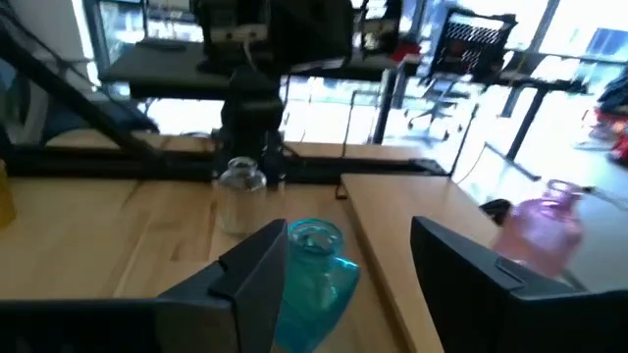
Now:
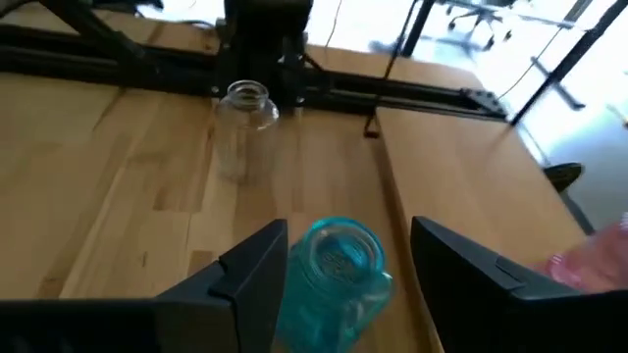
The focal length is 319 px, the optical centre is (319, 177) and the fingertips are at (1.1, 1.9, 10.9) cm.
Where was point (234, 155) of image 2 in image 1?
[233, 213]
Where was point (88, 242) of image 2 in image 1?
[119, 287]
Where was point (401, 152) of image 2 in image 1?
[364, 202]
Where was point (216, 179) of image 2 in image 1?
[220, 235]
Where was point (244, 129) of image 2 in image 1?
[240, 191]
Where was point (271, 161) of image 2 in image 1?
[262, 219]
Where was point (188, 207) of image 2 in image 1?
[198, 257]
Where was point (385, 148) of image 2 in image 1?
[352, 204]
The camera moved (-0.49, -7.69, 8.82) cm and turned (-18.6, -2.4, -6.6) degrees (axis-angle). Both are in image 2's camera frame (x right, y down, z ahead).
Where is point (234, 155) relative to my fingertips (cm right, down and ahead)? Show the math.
Same point in image 1: (233, 213)
Lens distortion: small
With the camera's turn undone = (233, 213) rotated by (18.6, 2.4, 6.6) degrees = (248, 99)
Parallax in y = 99 - 155 = -56 px
Pixels from centre = 99 - 177 = -78 px
Depth = (focal length · move down - pixels from centre · move ahead) / parallax = (319 · (-7.69) - (-78) · 8.82) / (-56) = (-2453.11 - (-687.96)) / (-56) = -1765.15 / (-56) = 31.5 cm
Right of the camera = (x - centre x) · depth / focal length = (234 - 319) · 31.5 / 319 = -8.4 cm
Down from the camera = (y - centre y) · depth / focal length = (155 - 177) · 31.5 / 319 = -2.2 cm
From the fingertips = (right, down, depth) - fingertips = (-8.4, -2.2, 31.5) - (1.1, 1.9, 10.9) = (-9.5, -4.1, 20.6) cm
Between the fingers? no
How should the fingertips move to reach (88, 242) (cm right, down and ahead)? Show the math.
Same point in image 1: (119, 287)
Lens distortion: small
With the camera's turn undone = (119, 287) rotated by (18.6, 2.4, 6.6) degrees = (141, 157)
Parallax in y = 157 - 242 = -85 px
Pixels from centre = 157 - 177 = -20 px
Depth = (focal length · move down - pixels from centre · move ahead) / parallax = (319 · (-7.69) - (-20) · 8.82) / (-85) = (-2453.11 - (-176.4)) / (-85) = -2276.71 / (-85) = 26.8 cm
Right of the camera ≈ -19.7 cm
Down from the camera ≈ 5.6 cm
From the fingertips = (right, down, depth) - fingertips = (-19.7, 5.6, 26.8) - (1.1, 1.9, 10.9) = (-20.8, 3.7, 15.9) cm
Between the fingers? no
